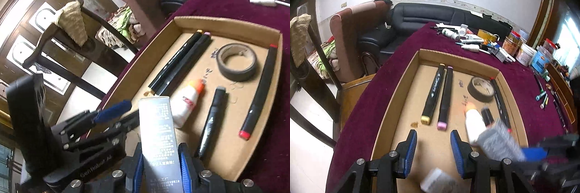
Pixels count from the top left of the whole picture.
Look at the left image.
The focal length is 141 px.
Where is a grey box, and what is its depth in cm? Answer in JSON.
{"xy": [160, 143], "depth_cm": 10.4}
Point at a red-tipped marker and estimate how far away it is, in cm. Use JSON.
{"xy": [261, 92], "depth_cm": 13.4}
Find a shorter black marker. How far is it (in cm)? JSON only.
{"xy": [213, 122], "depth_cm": 14.8}
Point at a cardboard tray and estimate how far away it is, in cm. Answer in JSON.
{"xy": [227, 24], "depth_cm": 17.6}
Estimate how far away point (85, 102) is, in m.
1.921
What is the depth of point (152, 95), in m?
0.226
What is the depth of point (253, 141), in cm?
10.9
